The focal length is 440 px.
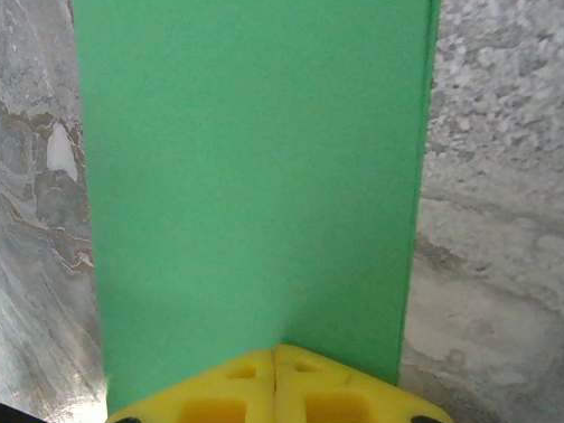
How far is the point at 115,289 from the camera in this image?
0.135m

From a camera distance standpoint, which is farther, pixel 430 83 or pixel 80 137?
pixel 80 137

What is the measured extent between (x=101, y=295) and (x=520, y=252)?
0.405 ft

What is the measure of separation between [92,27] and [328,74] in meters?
0.082

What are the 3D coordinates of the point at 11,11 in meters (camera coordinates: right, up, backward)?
(-0.098, 0.073, -0.154)

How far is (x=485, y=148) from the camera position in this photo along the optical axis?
0.211 feet

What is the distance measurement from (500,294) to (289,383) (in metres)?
0.037

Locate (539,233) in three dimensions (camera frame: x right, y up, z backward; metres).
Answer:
(0.036, -0.003, -0.061)

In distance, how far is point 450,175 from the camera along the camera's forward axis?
0.068 m

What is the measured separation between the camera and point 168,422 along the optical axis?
64 millimetres

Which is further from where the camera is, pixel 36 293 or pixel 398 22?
pixel 36 293

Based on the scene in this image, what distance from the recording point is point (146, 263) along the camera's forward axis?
12.2cm

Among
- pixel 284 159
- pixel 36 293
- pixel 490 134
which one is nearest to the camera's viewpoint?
pixel 490 134

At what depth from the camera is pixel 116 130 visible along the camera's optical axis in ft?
0.398

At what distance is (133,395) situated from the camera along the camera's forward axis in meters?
0.137

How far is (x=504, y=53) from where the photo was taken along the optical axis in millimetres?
61

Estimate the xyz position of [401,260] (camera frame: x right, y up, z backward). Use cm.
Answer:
(2.0, -0.8, -7.5)

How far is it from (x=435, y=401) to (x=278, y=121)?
58mm

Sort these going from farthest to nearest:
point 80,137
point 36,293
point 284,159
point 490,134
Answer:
1. point 36,293
2. point 80,137
3. point 284,159
4. point 490,134

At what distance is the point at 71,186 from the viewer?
0.471ft

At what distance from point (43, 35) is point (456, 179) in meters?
0.140

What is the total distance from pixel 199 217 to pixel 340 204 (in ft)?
0.128

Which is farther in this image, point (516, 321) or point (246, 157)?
point (246, 157)
